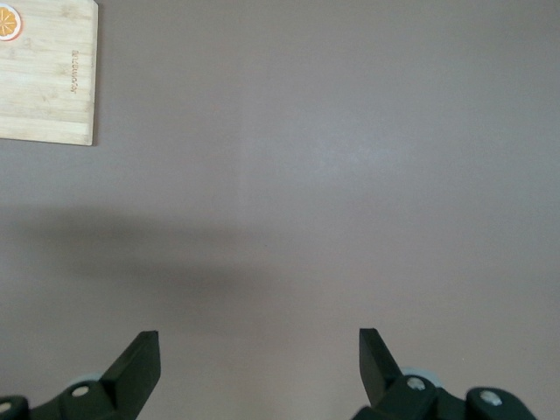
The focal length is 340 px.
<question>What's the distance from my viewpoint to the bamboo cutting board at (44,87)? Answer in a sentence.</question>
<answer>The range from the camera to the bamboo cutting board at (44,87) is 57.3 centimetres.</answer>
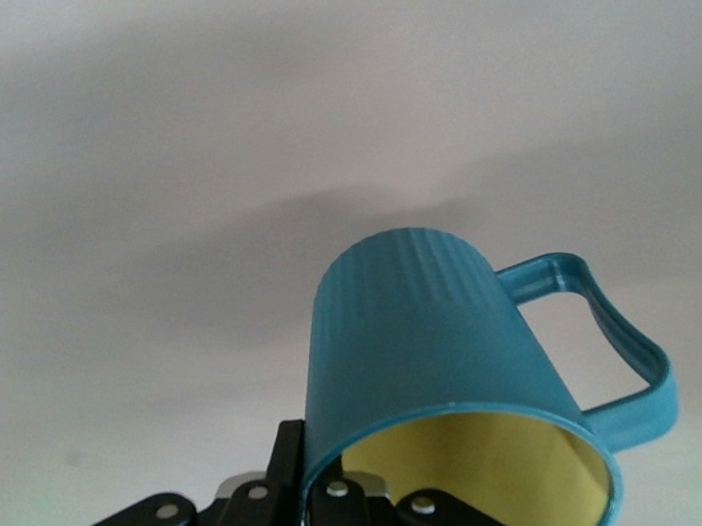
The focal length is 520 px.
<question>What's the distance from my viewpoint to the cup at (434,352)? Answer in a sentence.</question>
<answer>The range from the camera to the cup at (434,352) is 13.1 centimetres.</answer>
